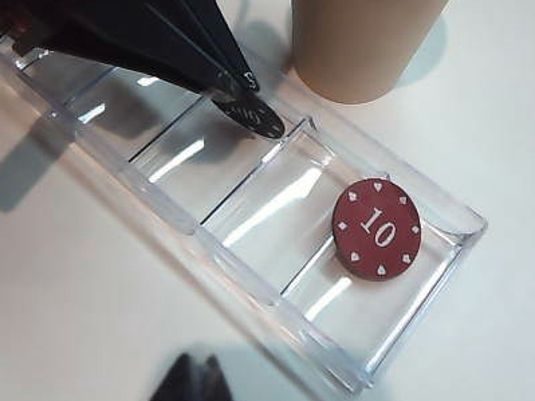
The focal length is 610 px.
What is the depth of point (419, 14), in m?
0.222
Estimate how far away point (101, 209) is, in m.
0.249
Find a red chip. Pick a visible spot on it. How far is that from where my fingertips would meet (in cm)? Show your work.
Where the fingertips would meet: pixel (197, 356), depth: about 9.6 cm
Red chip: pixel (376, 217), depth: about 23.6 cm
Ahead = object depth - fingertip depth = 23.6 - 9.6 = 14.0 cm
Right of the fingertips: about 5.6 cm
Down from the fingertips: about 0.1 cm
Straight-line distance = sqrt(ahead^2 + right^2 + down^2) = sqrt(14.0^2 + 5.6^2 + 0.1^2) = 15.1 cm
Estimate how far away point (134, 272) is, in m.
0.237
